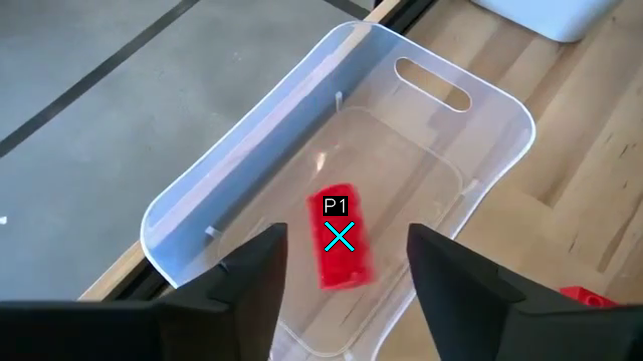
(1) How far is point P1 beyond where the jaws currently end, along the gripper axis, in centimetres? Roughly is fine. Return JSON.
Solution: {"answer_cm": 10}
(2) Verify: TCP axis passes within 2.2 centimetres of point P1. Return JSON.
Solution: {"answer": false}
